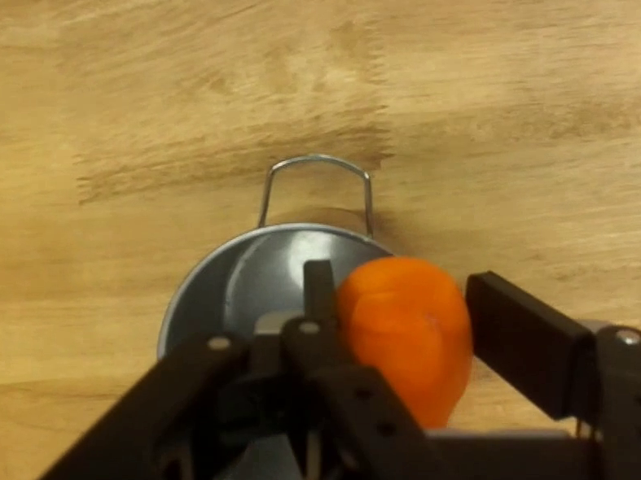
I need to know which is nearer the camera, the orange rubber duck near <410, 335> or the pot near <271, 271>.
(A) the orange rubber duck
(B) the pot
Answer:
(A)
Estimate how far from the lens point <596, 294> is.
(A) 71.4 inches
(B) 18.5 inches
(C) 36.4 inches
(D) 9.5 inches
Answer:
(D)
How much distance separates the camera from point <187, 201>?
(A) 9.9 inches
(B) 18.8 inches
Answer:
(A)
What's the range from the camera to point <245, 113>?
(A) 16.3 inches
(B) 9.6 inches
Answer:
(B)
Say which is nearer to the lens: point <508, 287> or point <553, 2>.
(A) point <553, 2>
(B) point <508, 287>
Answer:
(B)
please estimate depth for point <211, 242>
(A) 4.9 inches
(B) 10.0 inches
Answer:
(B)
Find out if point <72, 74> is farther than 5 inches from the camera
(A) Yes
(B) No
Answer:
(A)
